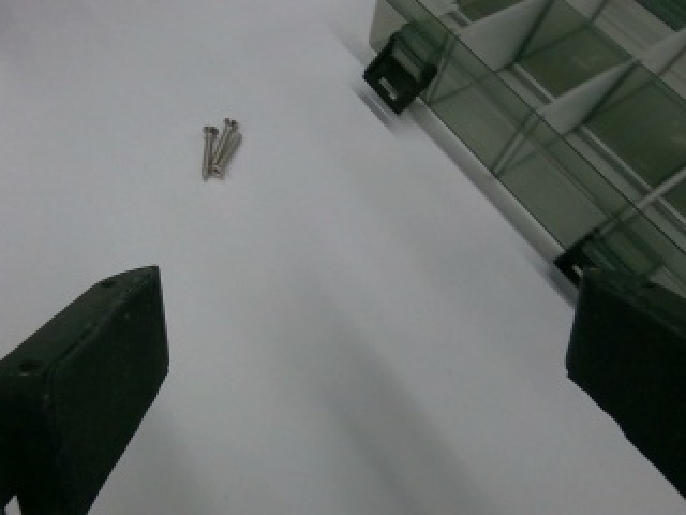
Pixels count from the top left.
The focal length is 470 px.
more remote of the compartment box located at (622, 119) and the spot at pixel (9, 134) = compartment box located at (622, 119)
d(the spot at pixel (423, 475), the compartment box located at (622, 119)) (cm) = 18.0
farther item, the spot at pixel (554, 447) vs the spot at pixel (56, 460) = spot at pixel (554, 447)
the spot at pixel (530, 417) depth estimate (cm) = 16.7
